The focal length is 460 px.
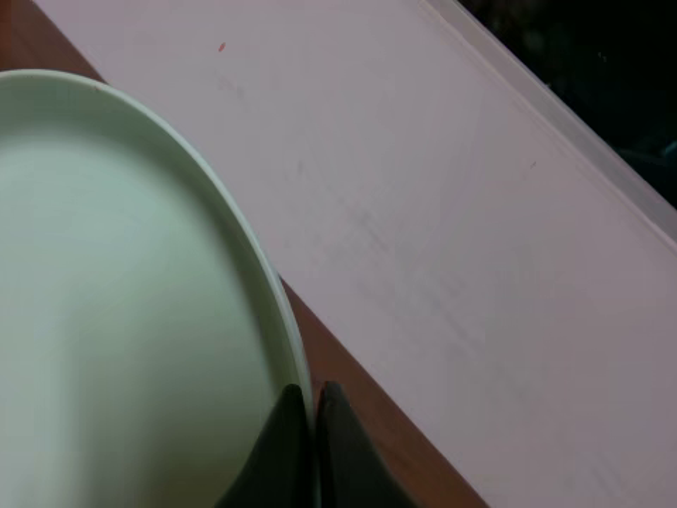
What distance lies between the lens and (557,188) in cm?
46.8

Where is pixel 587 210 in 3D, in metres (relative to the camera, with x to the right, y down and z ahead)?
(0.241, -0.042, 0.465)

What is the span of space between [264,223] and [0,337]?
0.472 metres

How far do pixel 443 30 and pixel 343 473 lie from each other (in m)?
0.489

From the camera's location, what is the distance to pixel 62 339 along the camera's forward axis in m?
0.123

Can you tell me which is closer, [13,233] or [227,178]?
[13,233]

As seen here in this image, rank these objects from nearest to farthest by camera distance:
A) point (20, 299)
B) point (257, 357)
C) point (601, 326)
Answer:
point (257, 357), point (20, 299), point (601, 326)

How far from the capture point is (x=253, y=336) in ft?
0.340

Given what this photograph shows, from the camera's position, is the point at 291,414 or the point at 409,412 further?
the point at 409,412

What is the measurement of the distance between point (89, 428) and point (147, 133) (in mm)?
81

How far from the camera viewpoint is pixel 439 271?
1.742ft

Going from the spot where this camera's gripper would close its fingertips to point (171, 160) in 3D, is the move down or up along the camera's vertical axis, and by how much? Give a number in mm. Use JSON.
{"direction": "up", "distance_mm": 58}

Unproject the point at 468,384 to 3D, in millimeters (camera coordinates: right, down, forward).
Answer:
(153, 155, 556)

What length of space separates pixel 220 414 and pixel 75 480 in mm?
52

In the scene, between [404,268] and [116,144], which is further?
[404,268]

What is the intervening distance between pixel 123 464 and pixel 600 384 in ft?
1.691

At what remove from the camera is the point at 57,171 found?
0.121 metres

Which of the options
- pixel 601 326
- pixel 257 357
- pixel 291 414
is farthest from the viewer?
pixel 601 326

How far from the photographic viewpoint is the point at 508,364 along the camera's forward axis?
1.748ft

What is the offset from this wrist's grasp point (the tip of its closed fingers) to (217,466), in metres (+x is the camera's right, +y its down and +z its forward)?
(-0.021, 0.016, 0.013)

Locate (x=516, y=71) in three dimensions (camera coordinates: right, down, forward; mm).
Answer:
(172, -177, 456)

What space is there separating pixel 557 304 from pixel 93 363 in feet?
1.568

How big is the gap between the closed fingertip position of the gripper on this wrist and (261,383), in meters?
0.014

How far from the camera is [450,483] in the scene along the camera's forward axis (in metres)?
0.577

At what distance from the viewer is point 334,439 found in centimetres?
6.9

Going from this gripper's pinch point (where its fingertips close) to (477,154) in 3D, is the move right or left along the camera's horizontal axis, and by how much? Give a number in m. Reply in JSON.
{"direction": "right", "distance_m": 0.150}

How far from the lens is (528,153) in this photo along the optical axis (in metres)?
0.469
